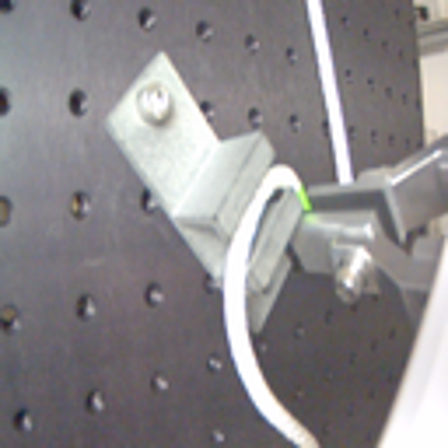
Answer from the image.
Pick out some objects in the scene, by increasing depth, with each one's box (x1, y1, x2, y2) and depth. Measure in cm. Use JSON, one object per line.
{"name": "silver screw", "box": [136, 84, 172, 126], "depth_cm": 11.6}
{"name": "gray metal bracket", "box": [105, 52, 301, 332], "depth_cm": 12.2}

